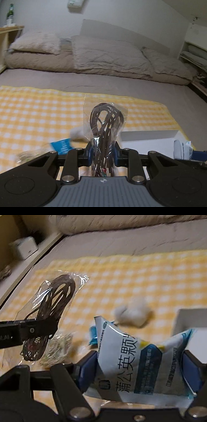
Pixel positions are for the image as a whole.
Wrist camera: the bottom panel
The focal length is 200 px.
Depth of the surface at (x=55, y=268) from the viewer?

About 72.7 cm.

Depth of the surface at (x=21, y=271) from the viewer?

About 76.9 cm.

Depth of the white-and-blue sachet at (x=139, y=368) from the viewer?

About 11.9 cm.

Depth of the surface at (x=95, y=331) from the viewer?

About 44.7 cm.

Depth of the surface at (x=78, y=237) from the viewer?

About 90.6 cm.

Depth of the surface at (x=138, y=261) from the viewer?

About 59.5 cm.

